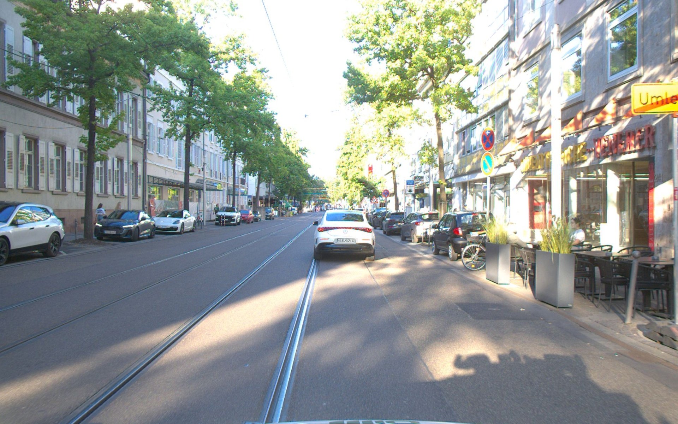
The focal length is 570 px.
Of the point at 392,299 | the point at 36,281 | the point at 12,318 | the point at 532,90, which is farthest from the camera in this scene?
the point at 532,90

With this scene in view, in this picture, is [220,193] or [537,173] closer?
[537,173]

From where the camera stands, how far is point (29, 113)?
89.1 feet

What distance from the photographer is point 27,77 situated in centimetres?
2332

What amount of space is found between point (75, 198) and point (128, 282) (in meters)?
23.4

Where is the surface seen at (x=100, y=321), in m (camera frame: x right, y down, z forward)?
(-3.26, 1.44, 7.62)

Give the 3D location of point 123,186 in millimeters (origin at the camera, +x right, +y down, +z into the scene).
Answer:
(-15342, -1496, 39582)

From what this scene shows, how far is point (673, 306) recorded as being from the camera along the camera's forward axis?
794 centimetres

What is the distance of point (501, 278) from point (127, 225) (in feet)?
65.3

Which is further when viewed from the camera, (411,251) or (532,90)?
(532,90)

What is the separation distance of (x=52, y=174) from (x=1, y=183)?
425 cm

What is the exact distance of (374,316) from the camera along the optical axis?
8.12 meters

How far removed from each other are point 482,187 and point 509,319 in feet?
83.3

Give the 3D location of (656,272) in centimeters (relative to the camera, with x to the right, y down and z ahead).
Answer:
(449, 88, 820)

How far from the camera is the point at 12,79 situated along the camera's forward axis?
76.3 ft

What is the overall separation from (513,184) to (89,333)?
908 inches

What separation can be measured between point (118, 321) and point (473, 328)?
15.3 feet

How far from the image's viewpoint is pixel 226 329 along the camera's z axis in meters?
7.10

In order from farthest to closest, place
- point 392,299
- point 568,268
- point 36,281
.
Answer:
point 36,281, point 392,299, point 568,268

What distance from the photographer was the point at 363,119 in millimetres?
39450

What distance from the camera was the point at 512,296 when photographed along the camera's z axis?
33.9ft

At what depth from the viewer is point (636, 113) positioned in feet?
22.3

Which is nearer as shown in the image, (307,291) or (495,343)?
(495,343)
